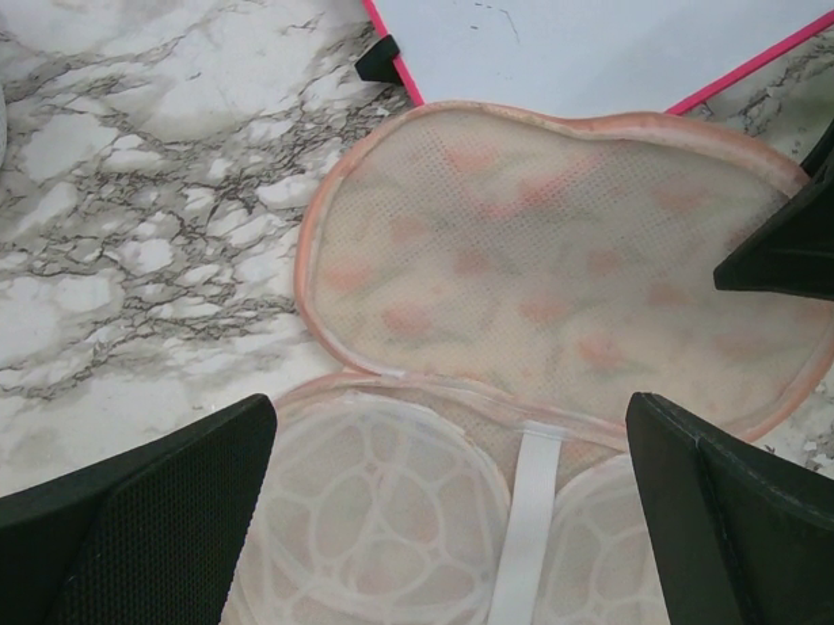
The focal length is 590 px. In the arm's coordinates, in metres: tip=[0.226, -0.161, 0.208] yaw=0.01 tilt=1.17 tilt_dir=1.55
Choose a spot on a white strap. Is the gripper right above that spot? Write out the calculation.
White strap: at (534, 481)
Going straight down, the gripper lands at: (441, 460)
Offset right in the image ≈ 0.051 m
Offset up in the image ≈ -0.012 m
Image right, in the arm's axes = (cos(yaw), sin(yaw)) = (cos(0.01), sin(0.01)) = (1.000, 0.010)
Image up, in the arm's axes = (-sin(yaw), cos(yaw)) = (-0.010, 1.000)
Move = offset right × image right + offset up × image up = 0.051 × (1.000, 0.010) + (-0.012) × (-0.010, 1.000) = (0.051, -0.011) m
Goal = tip + move = (0.226, -0.161) + (0.051, -0.011) = (0.277, -0.172) m
Length of the move = √(0.051² + (-0.011)²) = 0.052 m
Lined up (within 0.02 m)? 0.052 ≥ 0.02, so no
